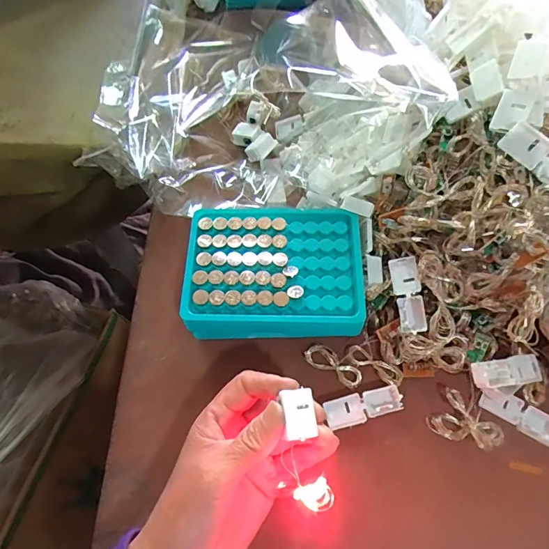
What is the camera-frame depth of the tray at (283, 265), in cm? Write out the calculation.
Opposite edges: (183, 274), (363, 273)
Physical span across the line of sight ~ 14.4 cm
Apparent span = sqrt((363 - 183)**2 + (274 - 273)**2) = 180 px
Focal length ~ 400 px
Depth = focal length * physical span / apparent span = 400 * 14.4 / 180 = 32.0 cm
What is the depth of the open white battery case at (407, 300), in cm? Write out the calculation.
Opposite edges: (400, 258), (417, 333)
Physical span across the line of sight ~ 5.8 cm
Apparent span = sqrt((417 - 400)**2 + (333 - 258)**2) = 77 px
Depth = focal length * physical span / apparent span = 400 * 5.8 / 77 = 30.1 cm
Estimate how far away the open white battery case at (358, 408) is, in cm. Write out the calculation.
Opposite edges: (326, 417), (402, 397)
Physical span across the line of sight ~ 5.8 cm
Apparent span = sqrt((402 - 326)**2 + (417 - 397)**2) = 79 px
Depth = focal length * physical span / apparent span = 400 * 5.8 / 79 = 29.4 cm
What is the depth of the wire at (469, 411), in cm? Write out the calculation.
Opposite edges: (445, 385), (484, 451)
Physical span across the line of sight ~ 5.5 cm
Apparent span = sqrt((484 - 445)**2 + (451 - 385)**2) = 77 px
Depth = focal length * physical span / apparent span = 400 * 5.5 / 77 = 28.6 cm
